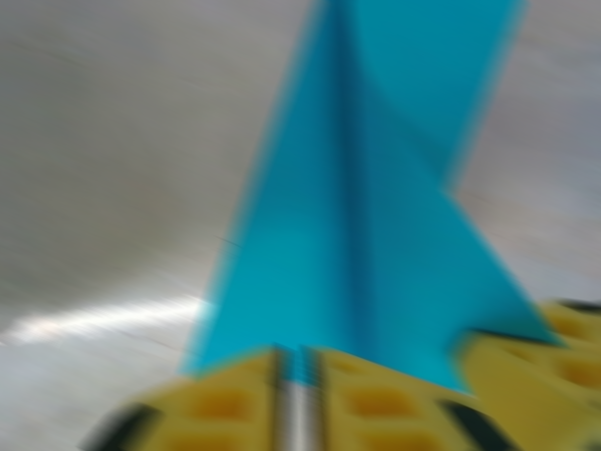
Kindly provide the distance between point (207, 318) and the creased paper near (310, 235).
That's roughly 48 millimeters.

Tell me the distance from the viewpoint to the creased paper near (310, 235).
I'd estimate 140 millimeters.

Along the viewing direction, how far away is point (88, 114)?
Its depth is about 89 millimeters.

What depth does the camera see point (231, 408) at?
Depth: 72 millimeters.

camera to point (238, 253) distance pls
Depth: 125 millimeters.

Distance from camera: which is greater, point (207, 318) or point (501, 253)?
Point (501, 253), by depth.

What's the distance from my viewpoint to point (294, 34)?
Its depth is about 113 millimeters.

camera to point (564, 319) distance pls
Close to 119 millimeters.

